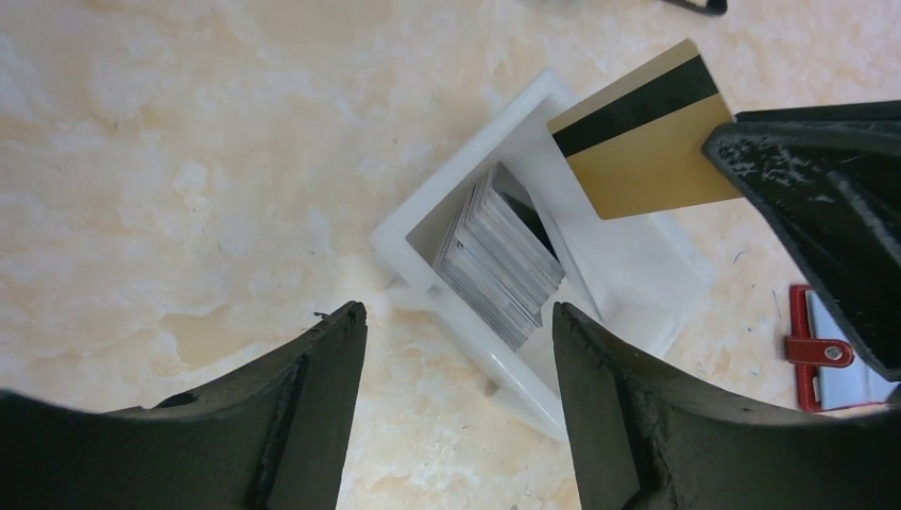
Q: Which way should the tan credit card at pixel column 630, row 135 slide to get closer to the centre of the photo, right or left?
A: Left.
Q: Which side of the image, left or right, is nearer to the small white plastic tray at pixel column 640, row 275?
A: Right.
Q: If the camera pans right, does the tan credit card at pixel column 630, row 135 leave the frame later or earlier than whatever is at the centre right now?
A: Later.
